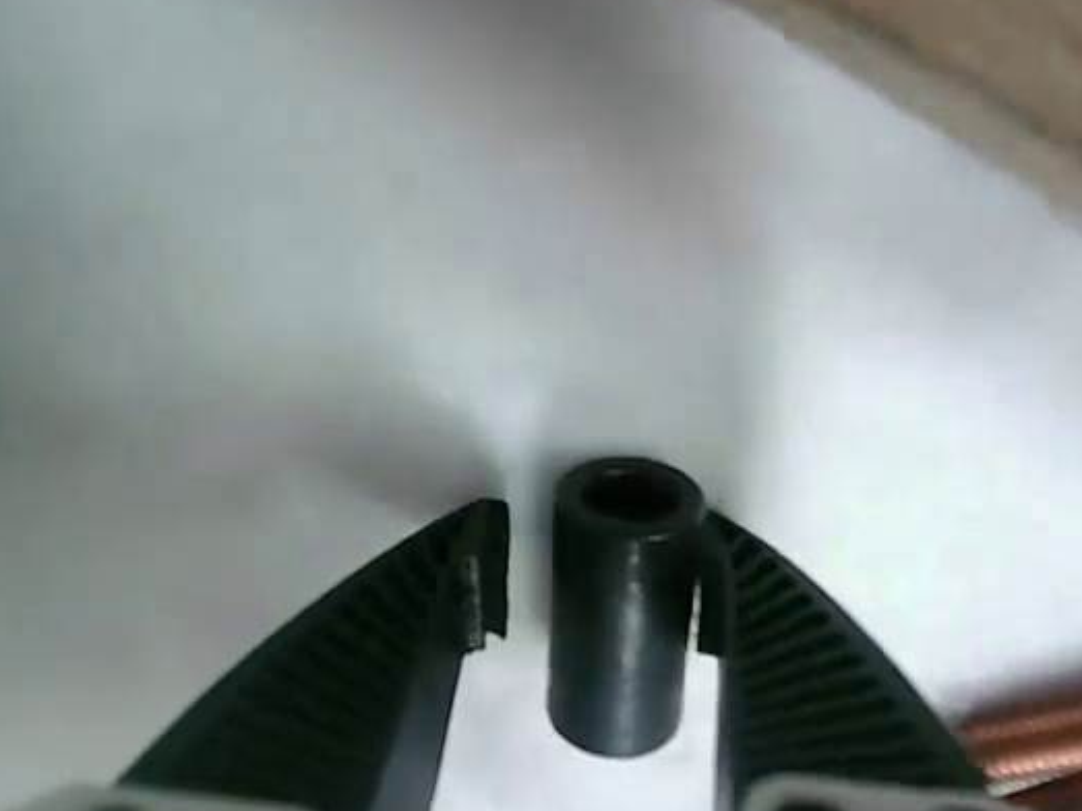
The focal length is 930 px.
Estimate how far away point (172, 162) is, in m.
0.092
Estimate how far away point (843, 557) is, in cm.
11.1
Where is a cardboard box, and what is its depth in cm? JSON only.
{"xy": [925, 11], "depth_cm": 8.2}
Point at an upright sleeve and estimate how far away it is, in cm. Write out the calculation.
Position in the image: (623, 611)
Edge pixels: (552, 605), (725, 611)
Size in the image = √((725 - 552)² + (611 - 605)²) = 173 px
Physical size ≈ 2.1 cm
Depth = focal length × physical size / size in the image = 930 × 2.1 / 173 = 11.3 cm
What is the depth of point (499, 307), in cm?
9.8
